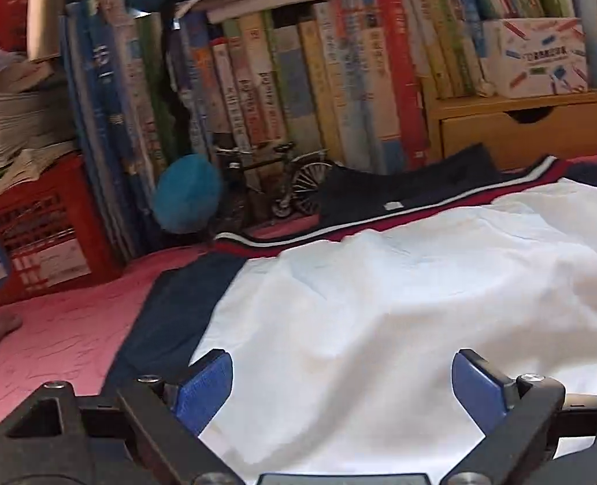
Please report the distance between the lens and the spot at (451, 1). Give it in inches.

About 16.9 inches.

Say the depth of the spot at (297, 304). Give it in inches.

It's 9.3 inches away.

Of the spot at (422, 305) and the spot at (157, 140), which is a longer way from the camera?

My answer is the spot at (157, 140).

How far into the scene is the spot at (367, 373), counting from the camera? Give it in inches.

Close to 7.6 inches.

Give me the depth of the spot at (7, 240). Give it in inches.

15.9 inches, roughly.

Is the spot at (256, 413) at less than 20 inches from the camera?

Yes

